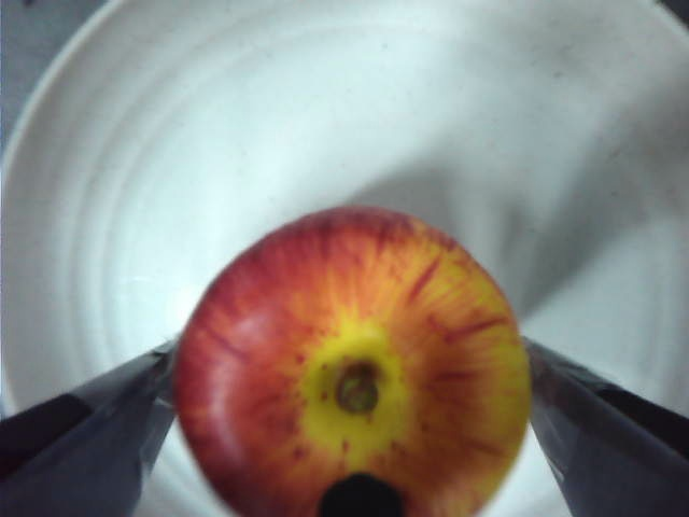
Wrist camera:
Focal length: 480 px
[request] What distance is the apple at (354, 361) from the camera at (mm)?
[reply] 81 mm.
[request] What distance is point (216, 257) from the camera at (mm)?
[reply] 146 mm.
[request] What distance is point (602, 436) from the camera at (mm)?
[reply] 97 mm.
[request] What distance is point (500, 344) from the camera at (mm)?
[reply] 80 mm.
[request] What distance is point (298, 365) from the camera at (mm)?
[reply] 80 mm.
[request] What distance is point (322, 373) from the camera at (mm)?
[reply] 81 mm.
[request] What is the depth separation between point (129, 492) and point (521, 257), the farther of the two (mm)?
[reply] 34 mm.
